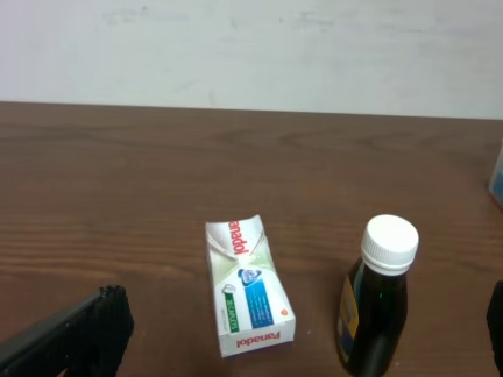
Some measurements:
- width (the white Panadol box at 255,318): 4.7 cm
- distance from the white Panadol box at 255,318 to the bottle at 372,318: 7.7 cm
